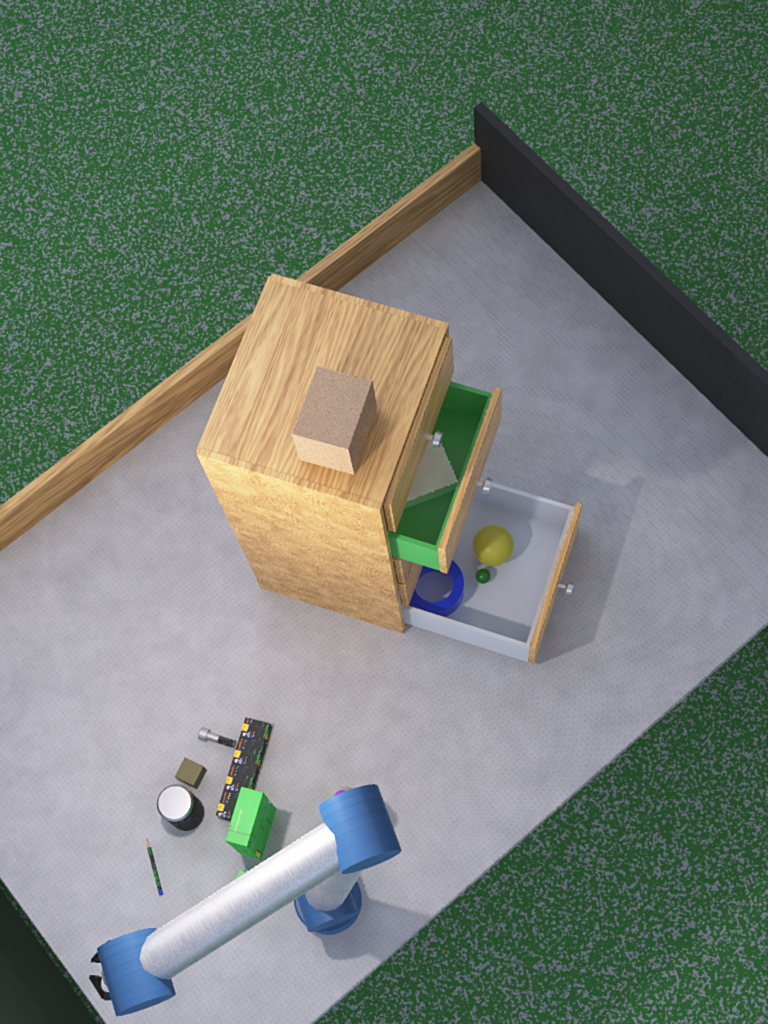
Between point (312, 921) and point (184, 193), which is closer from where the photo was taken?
point (312, 921)

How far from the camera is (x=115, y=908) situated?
2782 millimetres

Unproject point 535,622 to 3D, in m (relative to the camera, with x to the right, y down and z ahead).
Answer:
(0.278, 0.203, 2.801)

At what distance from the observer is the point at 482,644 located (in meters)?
2.872

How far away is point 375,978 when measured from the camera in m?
3.353

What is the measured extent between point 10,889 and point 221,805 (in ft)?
1.377

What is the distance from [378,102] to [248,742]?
6.663 feet

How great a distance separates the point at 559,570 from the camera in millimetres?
2808

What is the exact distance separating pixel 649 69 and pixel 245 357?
7.183ft

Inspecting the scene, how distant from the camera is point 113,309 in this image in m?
3.971

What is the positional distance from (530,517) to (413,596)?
289mm

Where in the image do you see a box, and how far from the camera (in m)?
[244,764], 2.821 m

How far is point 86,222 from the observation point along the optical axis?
160.11 inches

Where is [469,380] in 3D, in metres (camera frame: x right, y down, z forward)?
(0.174, -0.267, 3.099)

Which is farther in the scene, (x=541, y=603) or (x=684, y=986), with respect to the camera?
(x=684, y=986)

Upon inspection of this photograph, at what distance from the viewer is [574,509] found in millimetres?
2847

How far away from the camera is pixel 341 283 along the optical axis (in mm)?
3176

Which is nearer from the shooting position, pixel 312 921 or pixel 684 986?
pixel 312 921
